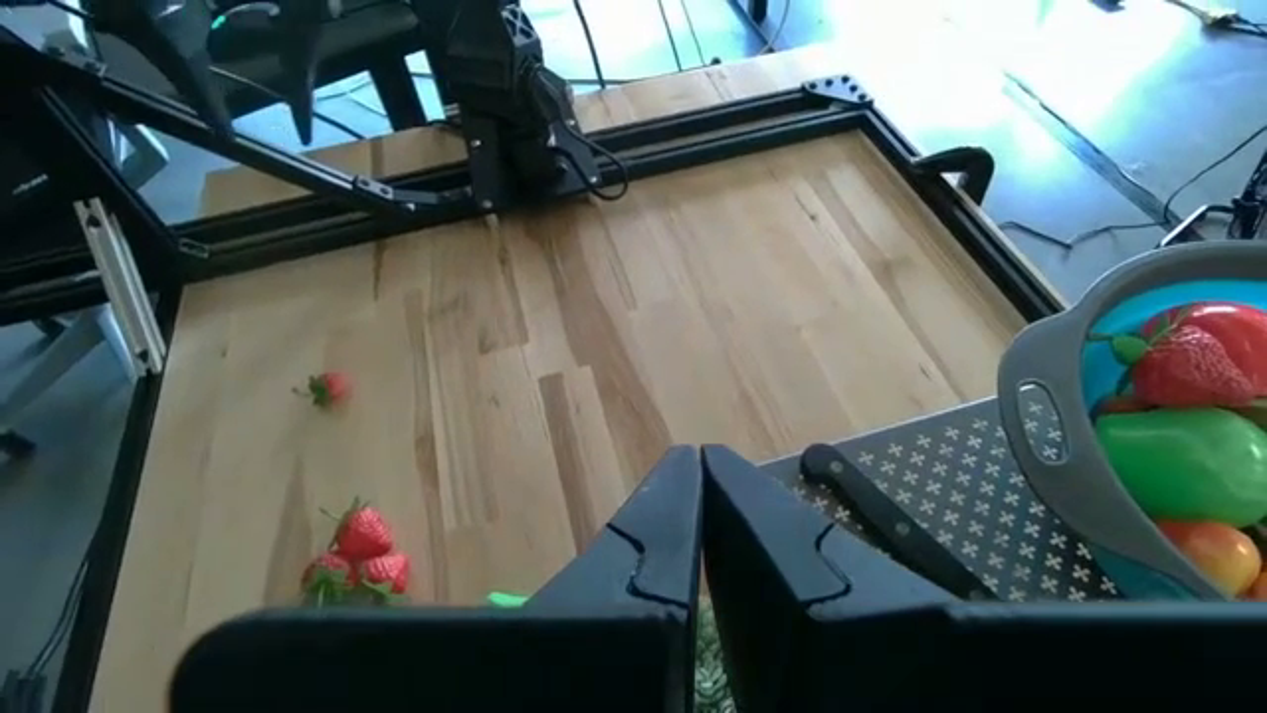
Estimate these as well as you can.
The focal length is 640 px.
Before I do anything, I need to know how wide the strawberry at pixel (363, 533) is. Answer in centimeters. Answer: about 4.0 centimeters
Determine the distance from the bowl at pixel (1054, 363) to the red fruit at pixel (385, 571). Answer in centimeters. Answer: about 39.3 centimeters
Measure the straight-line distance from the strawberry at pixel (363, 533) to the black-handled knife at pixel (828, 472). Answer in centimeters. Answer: about 31.0 centimeters
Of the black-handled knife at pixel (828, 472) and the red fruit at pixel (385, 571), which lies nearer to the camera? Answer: the black-handled knife
